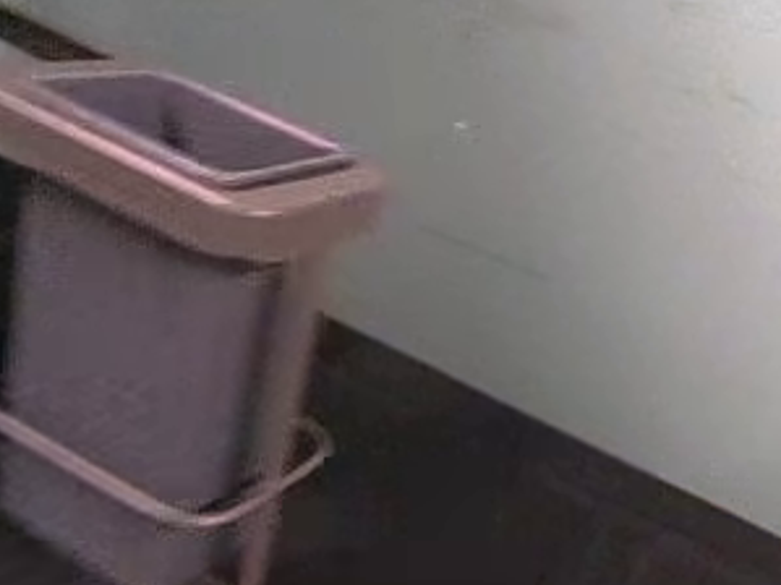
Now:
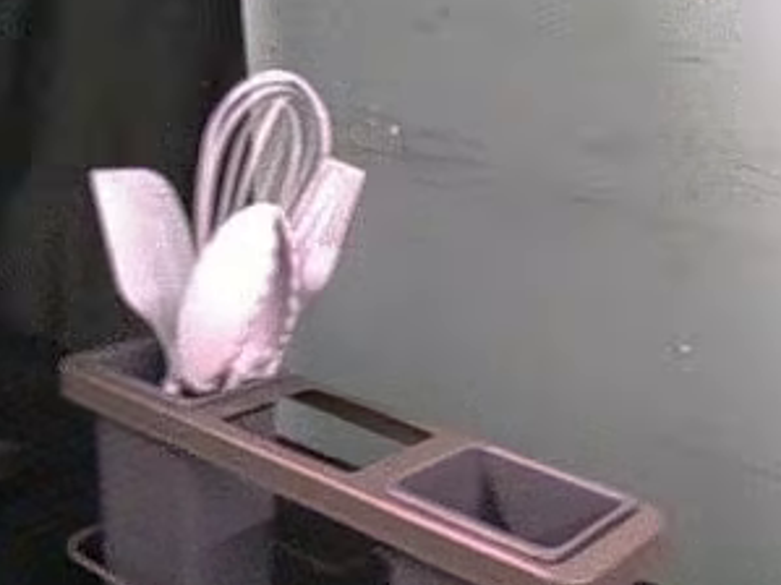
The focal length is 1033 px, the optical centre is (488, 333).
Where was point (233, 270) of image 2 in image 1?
out of view
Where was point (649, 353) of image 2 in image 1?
[421, 127]
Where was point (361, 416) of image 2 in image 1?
[24, 33]
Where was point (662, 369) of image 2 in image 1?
[433, 146]
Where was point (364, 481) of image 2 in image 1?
out of view
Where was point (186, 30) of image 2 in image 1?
out of view
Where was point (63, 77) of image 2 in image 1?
out of view
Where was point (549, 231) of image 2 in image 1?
out of view
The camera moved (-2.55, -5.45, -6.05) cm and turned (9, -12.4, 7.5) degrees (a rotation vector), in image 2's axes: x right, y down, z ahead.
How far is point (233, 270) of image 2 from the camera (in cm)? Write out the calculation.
Match in image 1: out of view, so can't triangulate
Depth by eye ≈ 34.5 cm
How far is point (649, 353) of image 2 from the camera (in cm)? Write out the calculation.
Match in image 1: (421, 127)
Lens distortion: small
With the camera's turn undone = (421, 127) rotated by (-9, 12.4, -7.5) degrees = (629, 287)
Disparity in y = 287 - 353 = -66 px
Pixels from centre = 287 - 333 = -46 px
Depth = (focal length × move down - pixels from centre × move ahead) / disparity = (1033 × (-5.45) - (-46) × (-6.05)) / (-66) = (-5629.85 - 278.3) / (-66) = -5908.15 / (-66) = 89.5 cm
